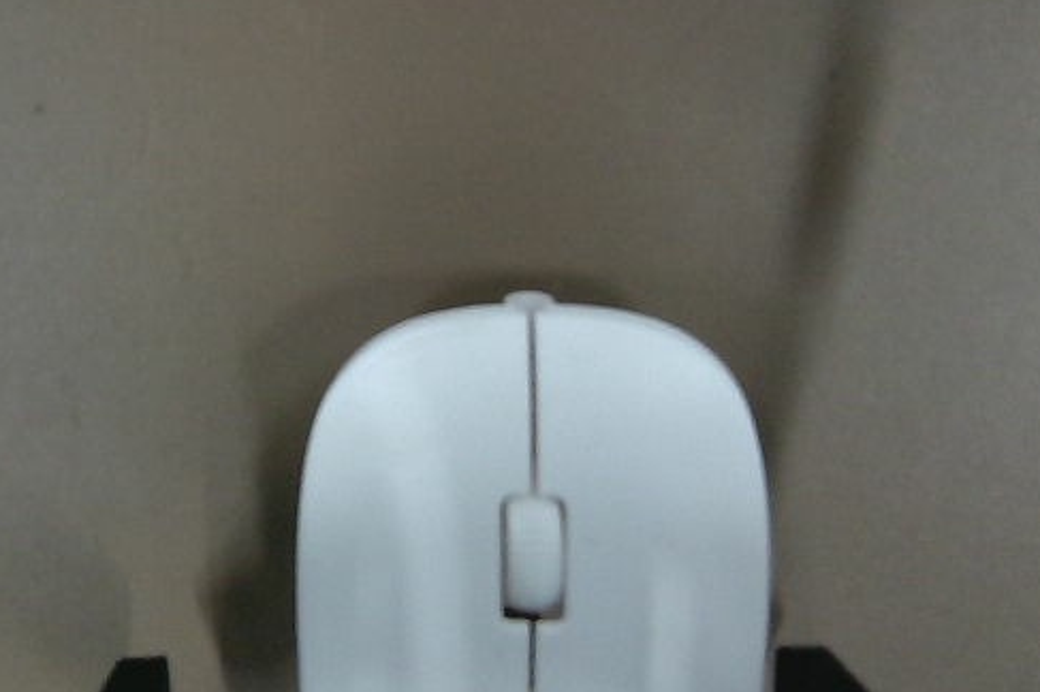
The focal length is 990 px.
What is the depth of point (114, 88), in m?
0.120
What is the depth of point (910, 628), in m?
0.143
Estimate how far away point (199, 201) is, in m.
0.125
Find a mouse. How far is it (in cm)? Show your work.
Pixel: (532, 560)
Edges: (297, 559), (769, 559)
Span in pixels = 769 - 297 = 472 px
Real span ~ 5.6 cm
Distance from the camera = focal length * real span / span in pixels = 990 * 5.6 / 472 = 11.7 cm
